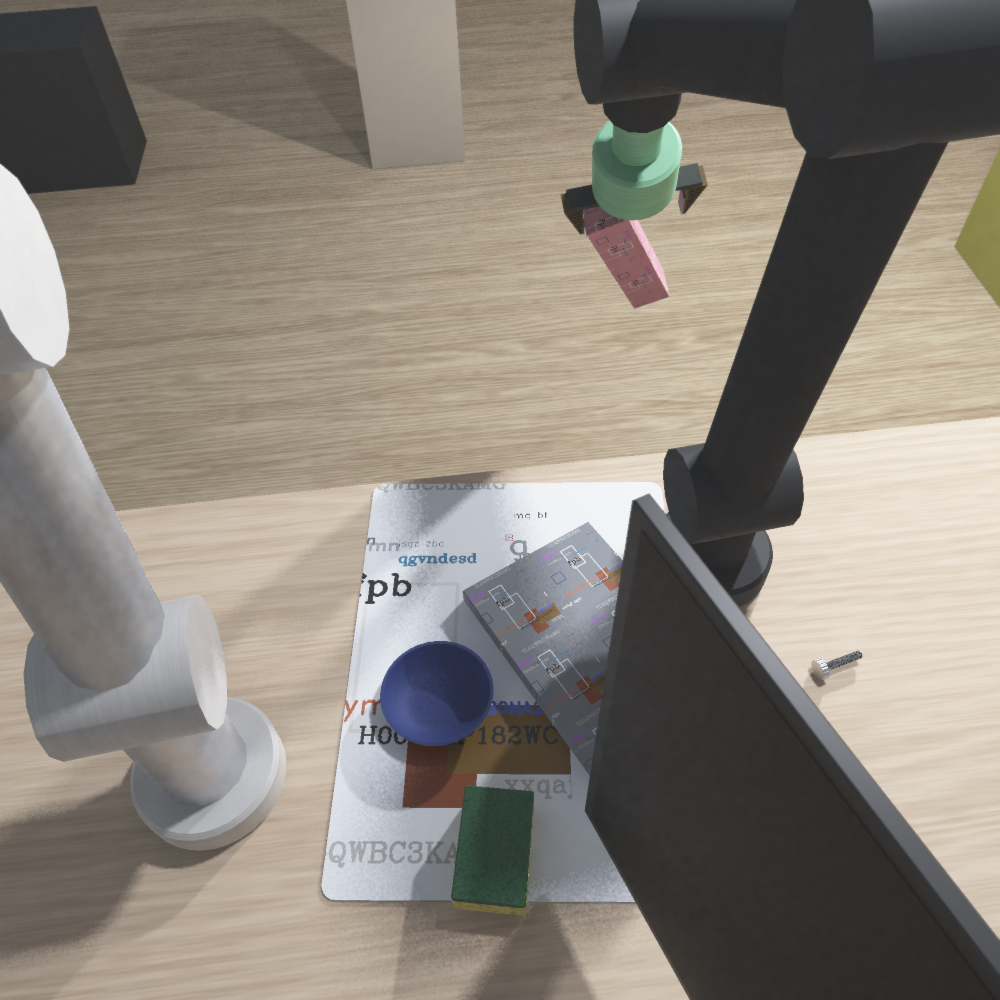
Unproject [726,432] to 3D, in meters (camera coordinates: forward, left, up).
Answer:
(0.663, -0.176, 0.053)

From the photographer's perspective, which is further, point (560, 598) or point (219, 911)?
point (560, 598)

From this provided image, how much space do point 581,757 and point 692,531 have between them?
21.5cm

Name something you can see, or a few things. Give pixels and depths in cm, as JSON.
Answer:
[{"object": "sponge", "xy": [493, 850], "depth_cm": 66.3}, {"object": "bolt", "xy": [824, 667], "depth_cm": 76.6}]

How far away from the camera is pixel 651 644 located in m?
0.369

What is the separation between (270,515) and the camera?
2.998 feet

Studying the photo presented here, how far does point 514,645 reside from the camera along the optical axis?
31.02 inches

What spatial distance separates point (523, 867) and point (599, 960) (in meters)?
0.088

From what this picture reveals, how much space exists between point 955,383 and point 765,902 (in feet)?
6.743

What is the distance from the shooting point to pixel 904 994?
278 millimetres

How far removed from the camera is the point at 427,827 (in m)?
0.705

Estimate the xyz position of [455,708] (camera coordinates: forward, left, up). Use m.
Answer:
(0.765, 0.040, -0.187)

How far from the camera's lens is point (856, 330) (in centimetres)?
222.1

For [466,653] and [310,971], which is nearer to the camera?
[310,971]

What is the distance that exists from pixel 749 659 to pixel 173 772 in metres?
0.495

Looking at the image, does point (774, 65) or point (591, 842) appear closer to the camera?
point (774, 65)

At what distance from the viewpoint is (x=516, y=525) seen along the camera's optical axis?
894 millimetres

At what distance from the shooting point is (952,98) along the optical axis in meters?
0.393
